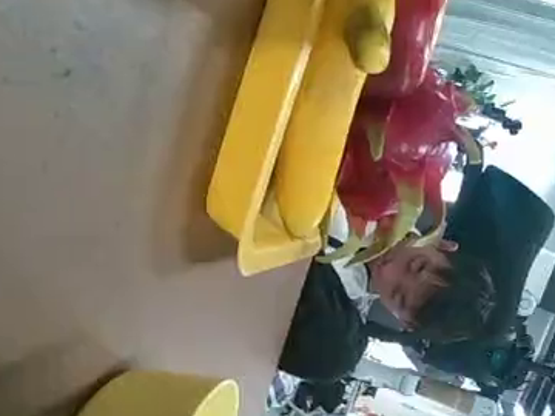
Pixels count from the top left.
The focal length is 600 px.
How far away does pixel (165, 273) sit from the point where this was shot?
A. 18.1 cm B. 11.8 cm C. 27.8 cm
C
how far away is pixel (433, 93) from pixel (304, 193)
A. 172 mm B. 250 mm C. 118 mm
C
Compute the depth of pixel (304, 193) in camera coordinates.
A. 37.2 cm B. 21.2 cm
A
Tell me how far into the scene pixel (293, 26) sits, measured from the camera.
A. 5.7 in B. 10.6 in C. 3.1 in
B
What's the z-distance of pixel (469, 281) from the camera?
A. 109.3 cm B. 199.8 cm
A
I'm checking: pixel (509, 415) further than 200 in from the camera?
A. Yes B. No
A
